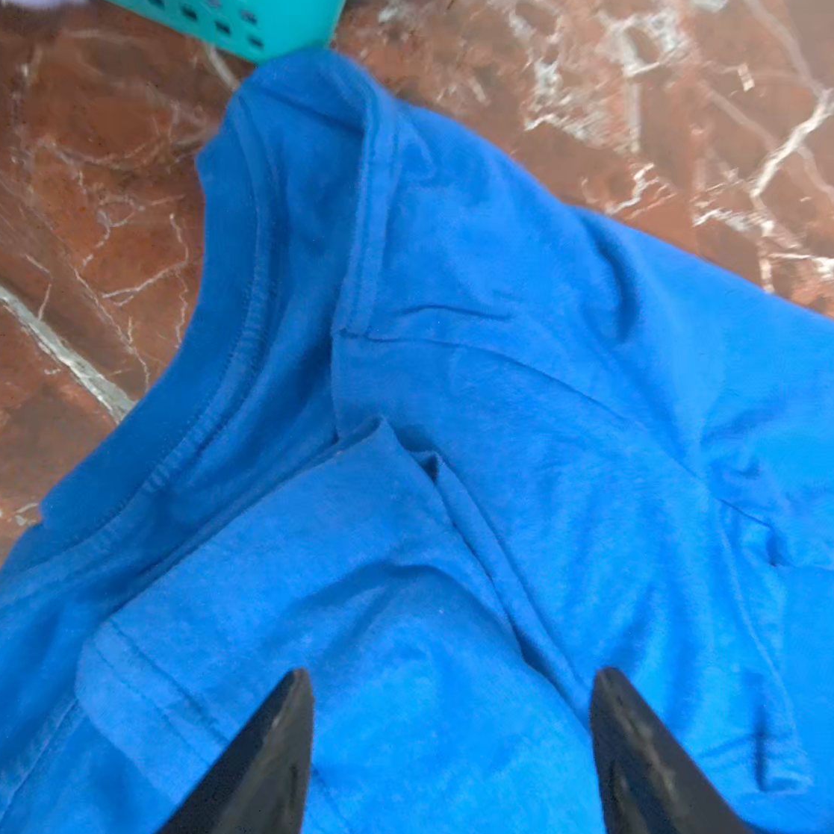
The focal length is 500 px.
Prompt: Does the claw lie to the left of the blue cloth at (x=493, y=457) here? Yes or no?
Response: Yes

Prompt: which way from the teal plastic basket at (x=264, y=12) are the jaws in the image, right or left?
Response: Right

Prompt: To head to the teal plastic basket at (x=264, y=12), should the blue cloth at (x=493, y=457) move down or up in the image?
Response: Up

